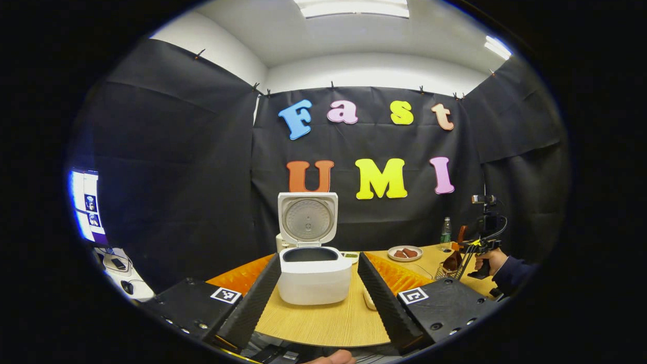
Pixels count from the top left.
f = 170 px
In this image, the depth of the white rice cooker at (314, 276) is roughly 34.1 cm.
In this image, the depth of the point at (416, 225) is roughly 94.8 cm.
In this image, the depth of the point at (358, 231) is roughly 99.8 cm.
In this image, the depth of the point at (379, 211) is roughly 100.4 cm.
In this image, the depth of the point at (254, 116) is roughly 113.7 cm.
